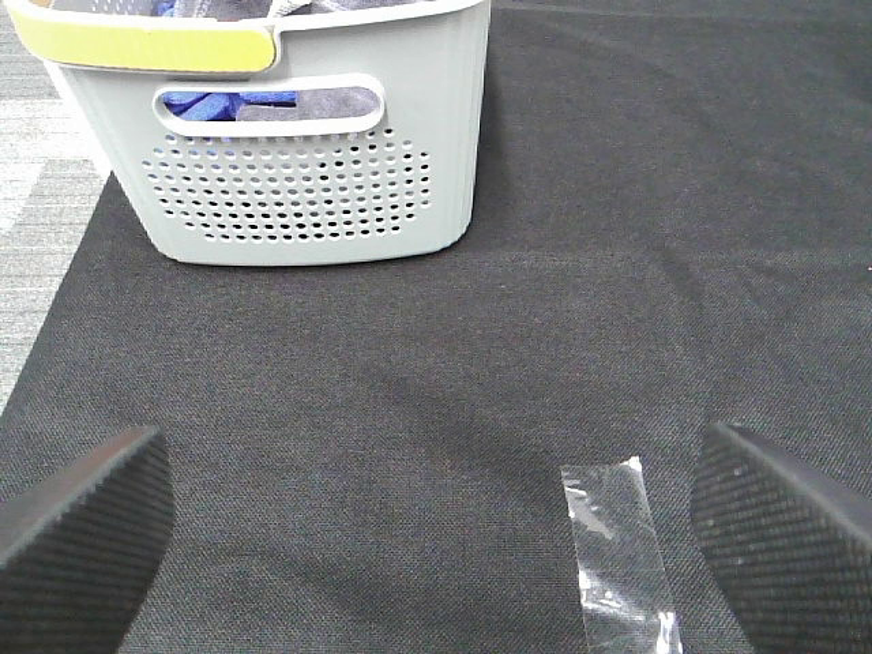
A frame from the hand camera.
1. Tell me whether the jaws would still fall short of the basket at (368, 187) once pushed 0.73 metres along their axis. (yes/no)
no
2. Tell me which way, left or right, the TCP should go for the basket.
left
